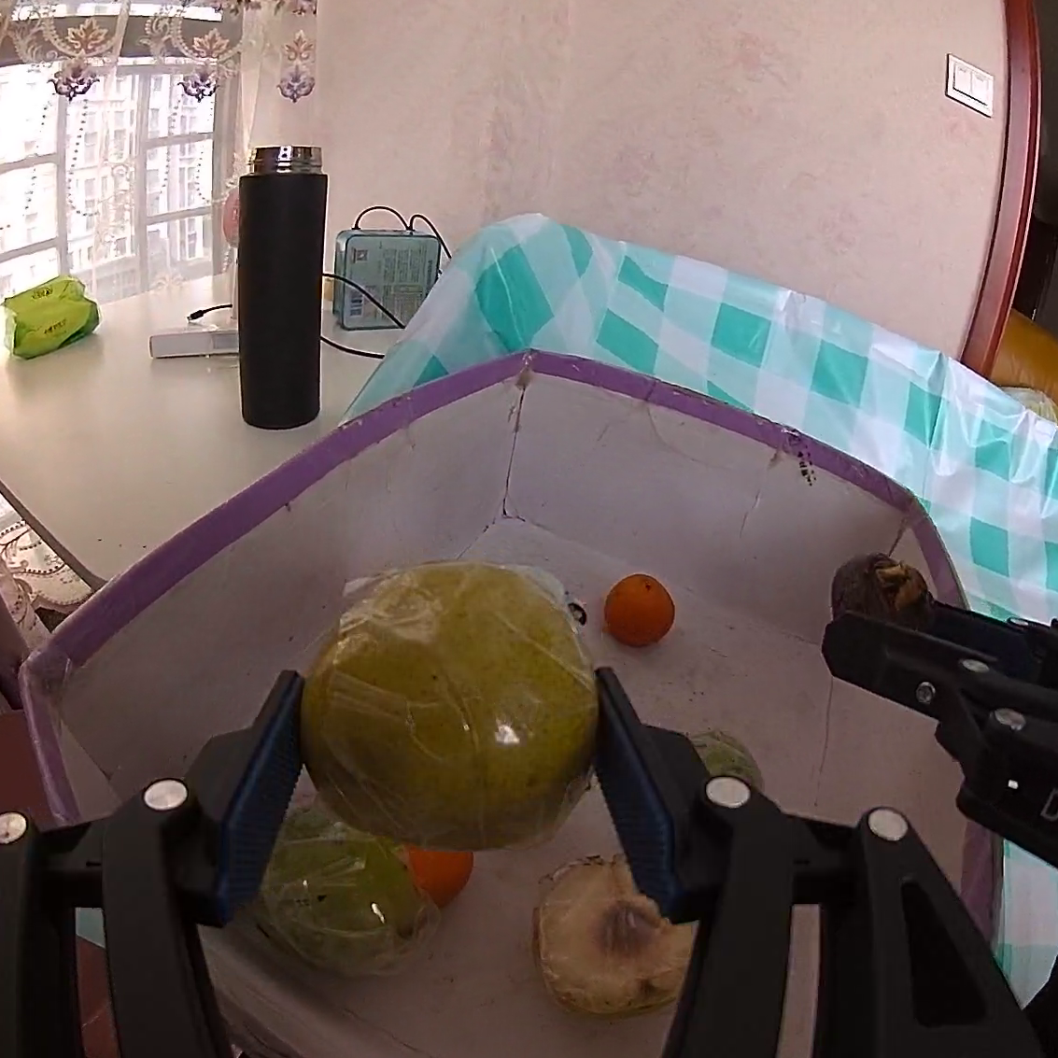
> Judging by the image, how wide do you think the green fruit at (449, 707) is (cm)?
About 5.3 centimeters.
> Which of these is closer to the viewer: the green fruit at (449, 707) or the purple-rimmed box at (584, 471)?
The green fruit.
